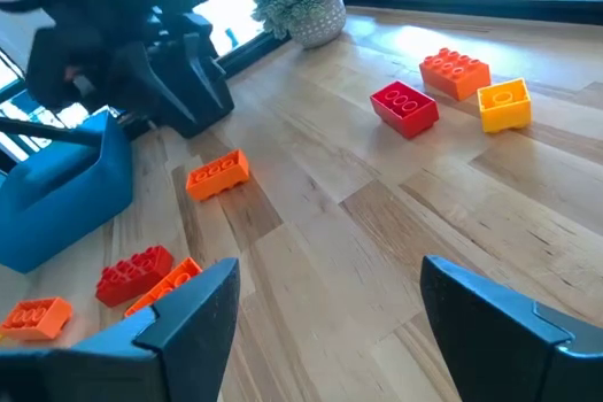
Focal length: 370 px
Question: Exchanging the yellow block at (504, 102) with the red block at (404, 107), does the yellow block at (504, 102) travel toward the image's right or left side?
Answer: Left.

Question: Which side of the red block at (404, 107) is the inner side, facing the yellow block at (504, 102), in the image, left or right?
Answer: Right.

